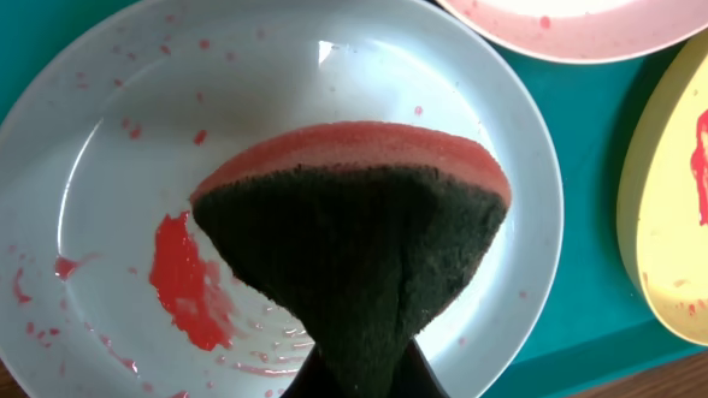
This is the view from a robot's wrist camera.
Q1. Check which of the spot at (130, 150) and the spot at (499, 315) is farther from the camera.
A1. Probably the spot at (499, 315).

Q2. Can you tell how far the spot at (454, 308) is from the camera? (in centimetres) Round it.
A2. Its depth is about 17 centimeters.

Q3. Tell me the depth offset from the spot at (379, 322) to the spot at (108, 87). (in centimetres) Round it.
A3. Around 5 centimeters deeper.

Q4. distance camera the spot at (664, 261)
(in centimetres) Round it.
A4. Looks like 19 centimeters.

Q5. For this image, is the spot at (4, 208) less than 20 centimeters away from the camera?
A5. Yes.

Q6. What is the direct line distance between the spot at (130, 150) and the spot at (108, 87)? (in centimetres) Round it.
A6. Straight line: 2 centimeters.

